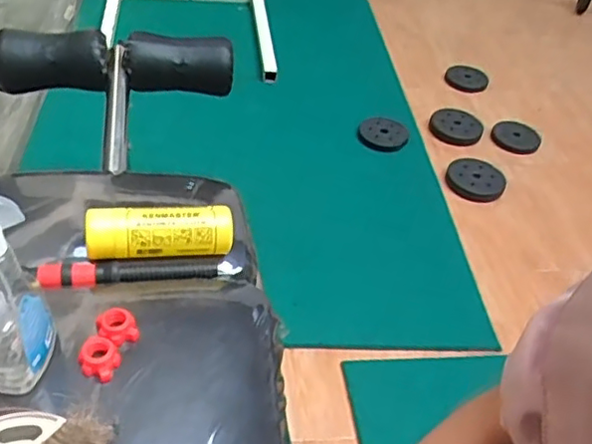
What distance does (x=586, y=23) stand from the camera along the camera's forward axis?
2374 millimetres

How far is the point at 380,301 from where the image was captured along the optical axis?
2029mm

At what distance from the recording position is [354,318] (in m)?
2.05

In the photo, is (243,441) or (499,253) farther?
(499,253)

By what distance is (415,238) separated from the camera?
6.478ft

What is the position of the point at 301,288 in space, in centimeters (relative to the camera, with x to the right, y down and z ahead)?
(1.9, 21.8, 203.8)

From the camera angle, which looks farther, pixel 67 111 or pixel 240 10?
pixel 240 10

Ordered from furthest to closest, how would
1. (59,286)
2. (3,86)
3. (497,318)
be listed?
(497,318)
(3,86)
(59,286)

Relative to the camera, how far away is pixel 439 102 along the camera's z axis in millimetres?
2255

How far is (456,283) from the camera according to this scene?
2.00 m

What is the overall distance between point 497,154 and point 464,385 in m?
0.83

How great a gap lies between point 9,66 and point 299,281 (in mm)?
1123

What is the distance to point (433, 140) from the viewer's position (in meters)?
2.03

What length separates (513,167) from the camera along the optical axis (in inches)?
78.77

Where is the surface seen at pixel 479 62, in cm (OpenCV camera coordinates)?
(66.4, -58.2, 230.3)

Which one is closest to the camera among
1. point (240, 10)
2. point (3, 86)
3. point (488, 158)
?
point (3, 86)

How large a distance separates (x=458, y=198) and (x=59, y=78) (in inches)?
46.88

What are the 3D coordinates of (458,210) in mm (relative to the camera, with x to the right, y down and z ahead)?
(484, -34, 1889)

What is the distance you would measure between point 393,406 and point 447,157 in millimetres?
862

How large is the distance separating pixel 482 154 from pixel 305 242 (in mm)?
618

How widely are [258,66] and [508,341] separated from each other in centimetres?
139.1

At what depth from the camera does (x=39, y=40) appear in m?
1.25
